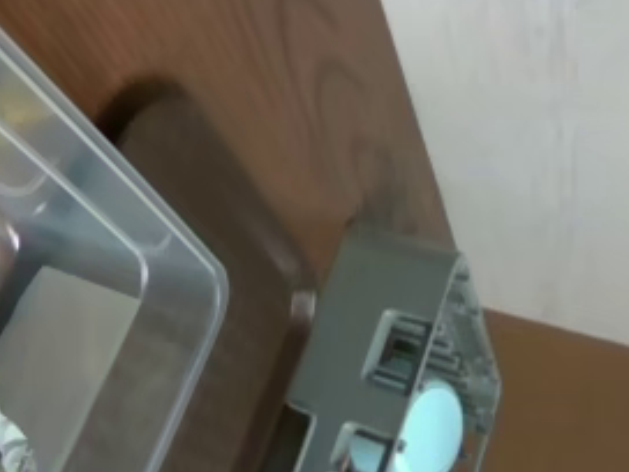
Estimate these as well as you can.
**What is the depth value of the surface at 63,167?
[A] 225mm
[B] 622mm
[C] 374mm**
[A] 225mm

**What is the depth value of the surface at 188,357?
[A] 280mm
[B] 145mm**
[A] 280mm

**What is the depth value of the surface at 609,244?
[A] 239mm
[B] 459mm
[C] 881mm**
[C] 881mm

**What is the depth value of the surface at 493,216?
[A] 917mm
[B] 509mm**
[A] 917mm

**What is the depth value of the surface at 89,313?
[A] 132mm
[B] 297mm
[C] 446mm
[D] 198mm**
[B] 297mm

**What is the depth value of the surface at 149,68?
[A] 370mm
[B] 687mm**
[A] 370mm

